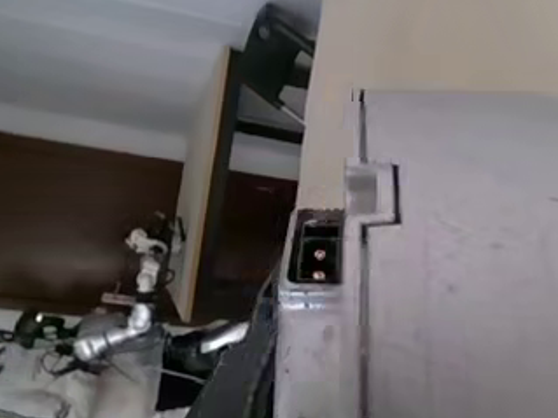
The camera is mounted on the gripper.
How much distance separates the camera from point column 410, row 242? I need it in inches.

2.7 inches

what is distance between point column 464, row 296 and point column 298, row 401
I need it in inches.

0.8 inches

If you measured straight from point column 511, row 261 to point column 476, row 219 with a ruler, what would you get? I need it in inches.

0.2 inches

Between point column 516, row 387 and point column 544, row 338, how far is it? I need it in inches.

0.2 inches

